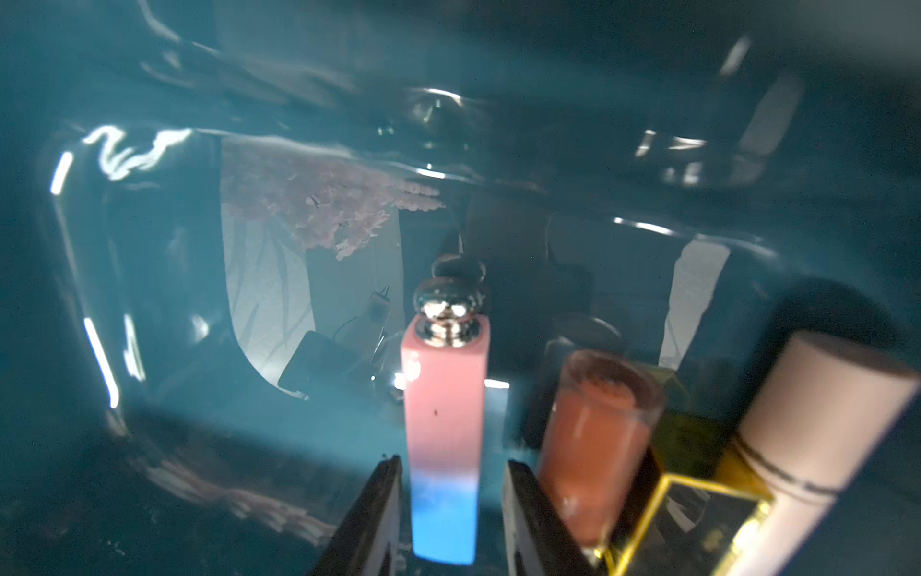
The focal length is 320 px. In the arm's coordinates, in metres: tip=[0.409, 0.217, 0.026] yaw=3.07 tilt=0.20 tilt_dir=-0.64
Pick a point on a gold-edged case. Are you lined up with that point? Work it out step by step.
Gold-edged case: pixel (697, 508)
Going straight down, the gripper lands at: (451, 475)
Error right in the image: about 0.058 m
Error up in the image: about 0.012 m, ignoring height (the point only appears below the landing spot because of the viewpoint)
Image right, in the arm's axes = (cos(yaw), sin(yaw)) = (cos(3.07), sin(3.07)) = (-0.997, 0.072)
Image up, in the arm's axes = (-sin(yaw), cos(yaw)) = (-0.072, -0.997)
Move = error right * image right + error up * image up = 0.058 * (-0.997, 0.072) + 0.012 * (-0.072, -0.997) = (-0.059, -0.008) m
Target = tip + move = (0.409, 0.217) + (-0.059, -0.008) = (0.350, 0.209) m
Distance to move = sqrt((-0.059)^2 + (-0.008)^2) = 0.060 m
Lined up (within 0.02 m)? 0.060 >= 0.02, so no
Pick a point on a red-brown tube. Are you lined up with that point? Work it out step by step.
Red-brown tube: pixel (597, 438)
Going straight down, the gripper lands at: (451, 475)
Error right in the image: about 0.035 m
Error up in the image: about 0.025 m
Image right, in the arm's axes = (cos(yaw), sin(yaw)) = (cos(3.07), sin(3.07)) = (-0.997, 0.072)
Image up, in the arm's axes = (-sin(yaw), cos(yaw)) = (-0.072, -0.997)
Move = error right * image right + error up * image up = 0.035 * (-0.997, 0.072) + 0.025 * (-0.072, -0.997) = (-0.037, -0.022) m
Target = tip + move = (0.409, 0.217) + (-0.037, -0.022) = (0.372, 0.195) m
Distance to move = sqrt((-0.037)^2 + (-0.022)^2) = 0.043 m
Lined up (within 0.02 m)? 0.043 >= 0.02, so no
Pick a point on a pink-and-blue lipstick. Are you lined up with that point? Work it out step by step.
Pink-and-blue lipstick: pixel (444, 428)
Going straight down, the gripper lands at: (451, 475)
Error right in the image: about -0.001 m
Error up in the image: about 0.023 m
Image right, in the arm's axes = (cos(yaw), sin(yaw)) = (cos(3.07), sin(3.07)) = (-0.997, 0.072)
Image up, in the arm's axes = (-sin(yaw), cos(yaw)) = (-0.072, -0.997)
Move = error right * image right + error up * image up = -0.001 * (-0.997, 0.072) + 0.023 * (-0.072, -0.997) = (-0.001, -0.023) m
Target = tip + move = (0.409, 0.217) + (-0.001, -0.023) = (0.408, 0.194) m
Distance to move = sqrt((-0.001)^2 + (-0.023)^2) = 0.023 m
Lined up (within 0.02 m)? 0.023 >= 0.02, so no
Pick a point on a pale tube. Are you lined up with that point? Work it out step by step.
Pale tube: pixel (817, 424)
Going straight down, the gripper lands at: (451, 475)
Error right in the image: about 0.077 m
Error up in the image: about 0.034 m
Image right, in the arm's axes = (cos(yaw), sin(yaw)) = (cos(3.07), sin(3.07)) = (-0.997, 0.072)
Image up, in the arm's axes = (-sin(yaw), cos(yaw)) = (-0.072, -0.997)
Move = error right * image right + error up * image up = 0.077 * (-0.997, 0.072) + 0.034 * (-0.072, -0.997) = (-0.079, -0.028) m
Target = tip + move = (0.409, 0.217) + (-0.079, -0.028) = (0.330, 0.189) m
Distance to move = sqrt((-0.079)^2 + (-0.028)^2) = 0.084 m
Lined up (within 0.02 m)? 0.084 >= 0.02, so no
